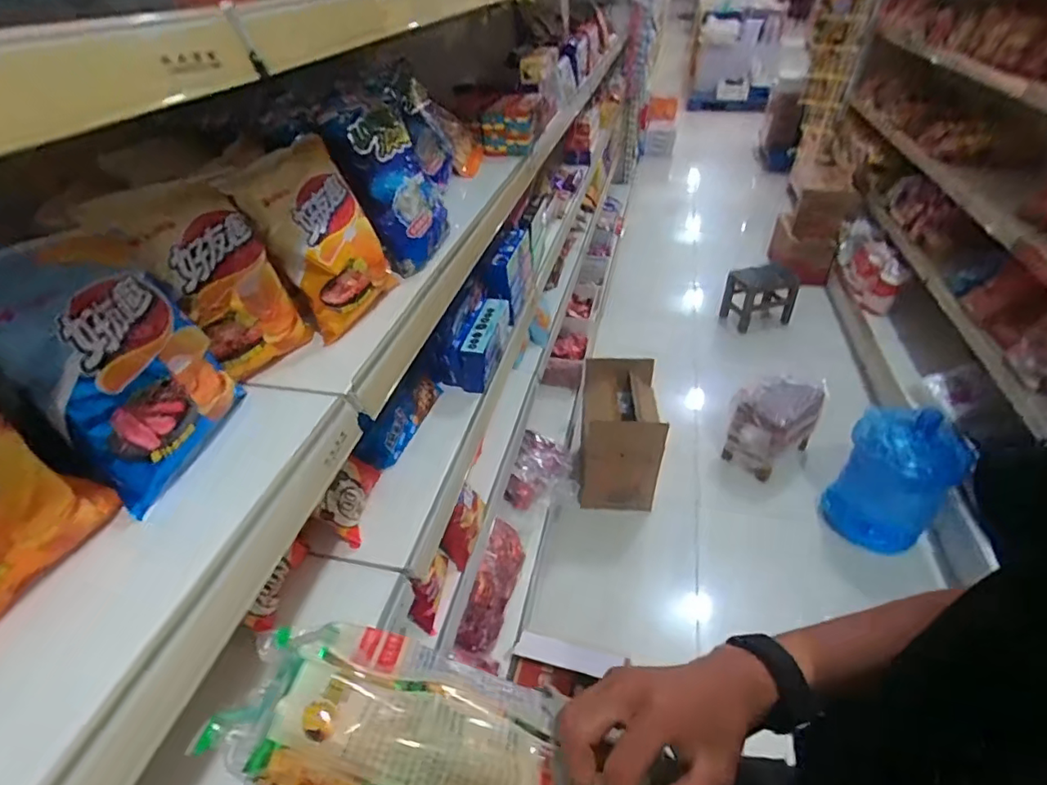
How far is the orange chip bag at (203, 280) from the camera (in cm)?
57.1
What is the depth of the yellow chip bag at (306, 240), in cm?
64.7
